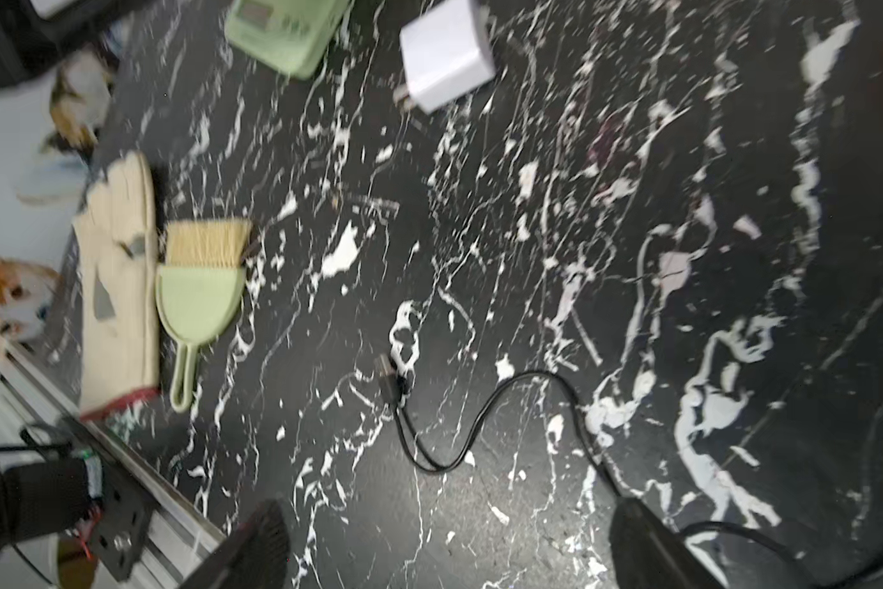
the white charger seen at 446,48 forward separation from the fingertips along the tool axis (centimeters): 23.8
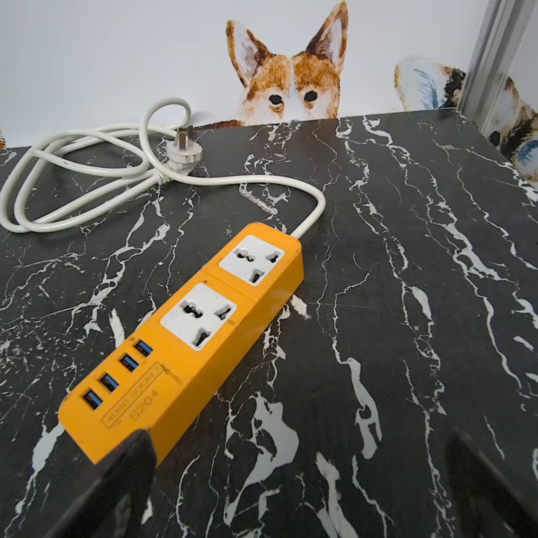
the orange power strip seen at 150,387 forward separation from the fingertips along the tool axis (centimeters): 4.9
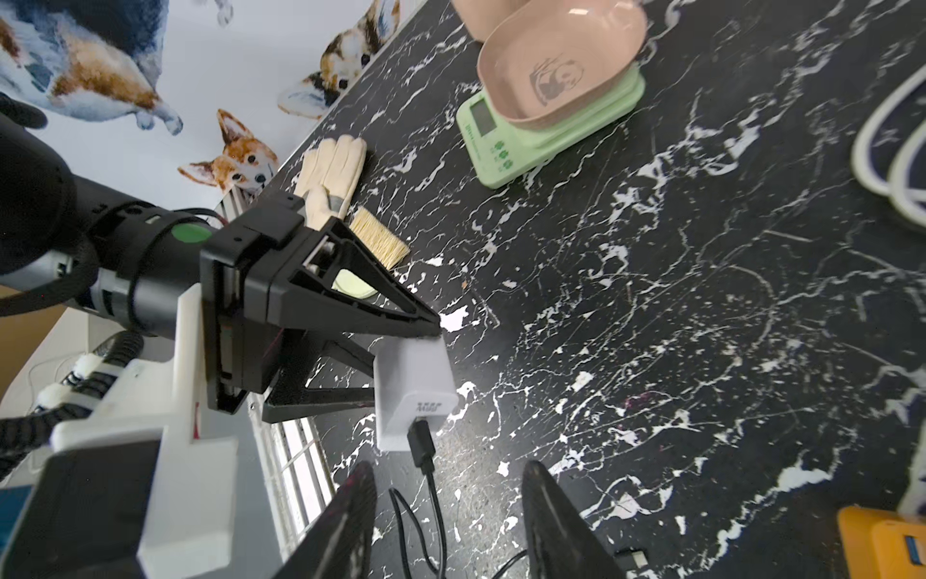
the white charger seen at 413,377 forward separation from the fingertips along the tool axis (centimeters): 5.0
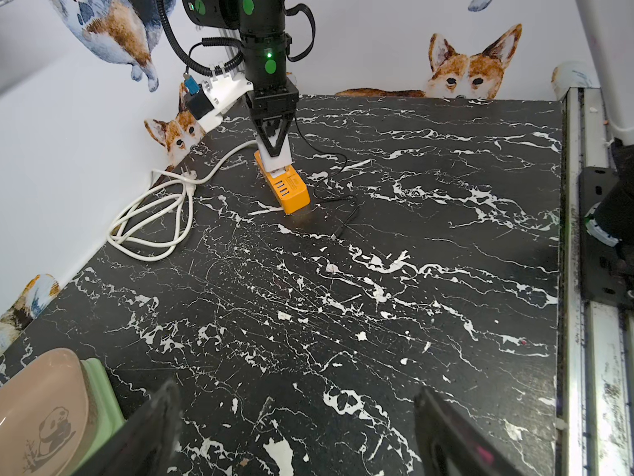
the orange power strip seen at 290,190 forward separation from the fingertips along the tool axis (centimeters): 39.1
